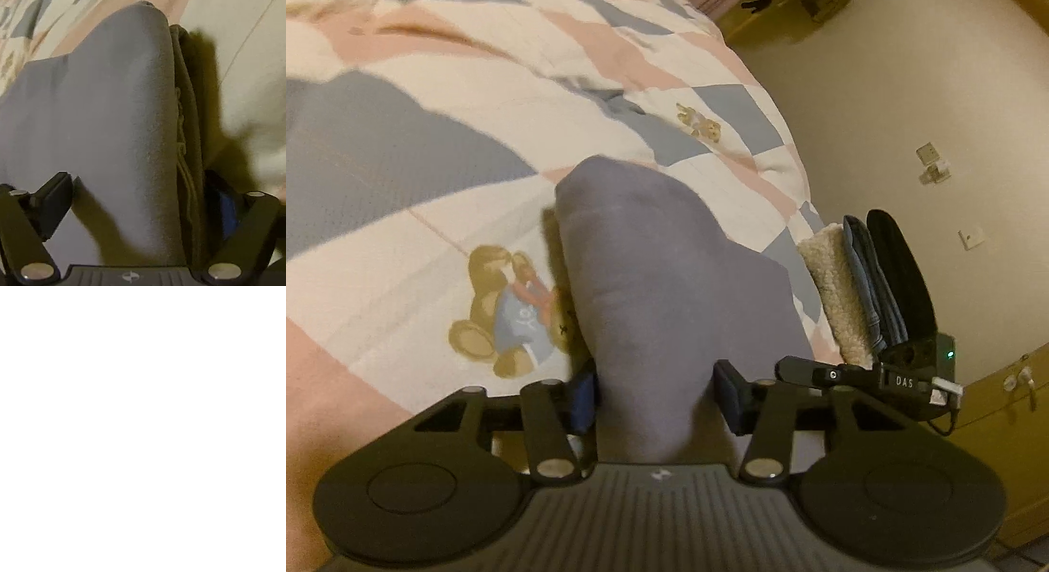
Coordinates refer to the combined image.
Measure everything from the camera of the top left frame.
The depth of the spot at pixel (256, 9) exceeds that of the spot at pixel (174, 205) by 0.023m.
Of the spot at pixel (33, 251) and the spot at pixel (86, 112), the shallower in depth is the spot at pixel (33, 251).
In camera coordinates, the spot at pixel (123, 190) has a depth of 0.123m.
